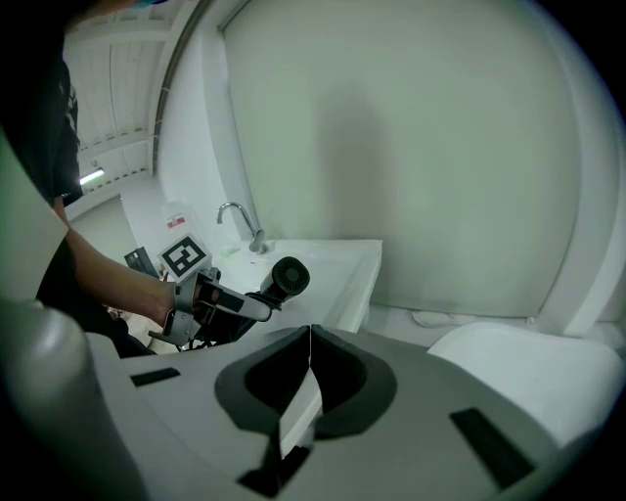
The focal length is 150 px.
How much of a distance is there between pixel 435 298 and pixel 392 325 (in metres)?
0.210

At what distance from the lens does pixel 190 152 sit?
76.1cm

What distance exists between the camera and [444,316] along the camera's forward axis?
47.1cm

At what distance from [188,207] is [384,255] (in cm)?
174.7

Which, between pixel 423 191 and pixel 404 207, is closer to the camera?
pixel 423 191

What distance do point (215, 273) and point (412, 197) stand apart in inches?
21.97

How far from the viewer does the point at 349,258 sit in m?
0.463

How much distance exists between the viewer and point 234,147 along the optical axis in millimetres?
677

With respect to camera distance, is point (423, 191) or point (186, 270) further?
point (423, 191)

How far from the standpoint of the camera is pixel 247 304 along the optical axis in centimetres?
19.0

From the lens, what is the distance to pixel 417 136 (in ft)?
1.036

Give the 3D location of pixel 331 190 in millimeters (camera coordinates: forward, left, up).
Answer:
(546, -68, 232)

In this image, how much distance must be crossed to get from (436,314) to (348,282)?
495mm

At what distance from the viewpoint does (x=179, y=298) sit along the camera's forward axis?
150 millimetres

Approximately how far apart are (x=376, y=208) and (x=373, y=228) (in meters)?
0.074

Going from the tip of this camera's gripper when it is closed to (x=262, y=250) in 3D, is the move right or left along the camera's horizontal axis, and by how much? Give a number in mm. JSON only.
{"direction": "left", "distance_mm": 215}

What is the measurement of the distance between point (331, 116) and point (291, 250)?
51.9cm

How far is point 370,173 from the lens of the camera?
445mm

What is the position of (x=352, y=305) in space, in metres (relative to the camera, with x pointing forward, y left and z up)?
(0.278, -0.078, -0.110)

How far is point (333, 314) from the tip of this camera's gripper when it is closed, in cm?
19.4

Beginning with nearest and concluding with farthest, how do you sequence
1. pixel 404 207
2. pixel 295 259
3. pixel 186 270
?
pixel 186 270 < pixel 295 259 < pixel 404 207

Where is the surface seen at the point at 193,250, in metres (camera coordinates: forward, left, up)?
(0.182, 0.176, 0.000)

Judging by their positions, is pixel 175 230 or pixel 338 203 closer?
pixel 338 203

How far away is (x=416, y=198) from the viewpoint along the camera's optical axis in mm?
401

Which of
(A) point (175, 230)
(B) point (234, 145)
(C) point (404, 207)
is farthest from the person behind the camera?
(A) point (175, 230)

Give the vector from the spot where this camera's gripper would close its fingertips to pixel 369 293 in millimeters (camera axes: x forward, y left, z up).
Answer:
(199, -129, -41)

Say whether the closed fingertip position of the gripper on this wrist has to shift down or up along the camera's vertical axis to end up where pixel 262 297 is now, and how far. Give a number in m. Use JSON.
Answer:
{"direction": "down", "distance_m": 0.027}
